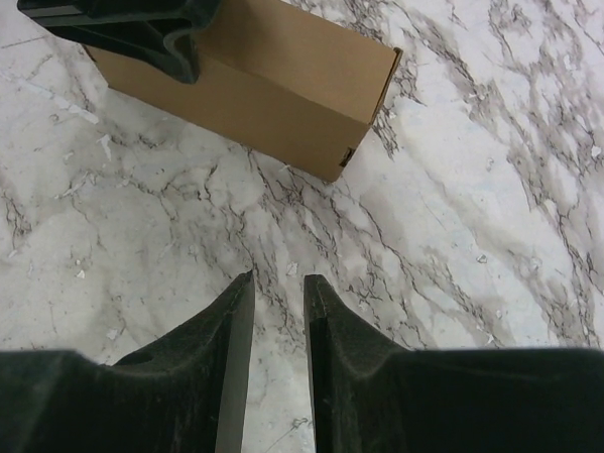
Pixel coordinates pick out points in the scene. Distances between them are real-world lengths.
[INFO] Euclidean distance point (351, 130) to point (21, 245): 8.7 inches
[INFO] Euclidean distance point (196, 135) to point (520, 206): 10.2 inches
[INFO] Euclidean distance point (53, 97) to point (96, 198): 3.3 inches
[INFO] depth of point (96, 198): 10.5 inches
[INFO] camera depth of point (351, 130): 8.5 inches
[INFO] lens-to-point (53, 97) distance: 11.0 inches
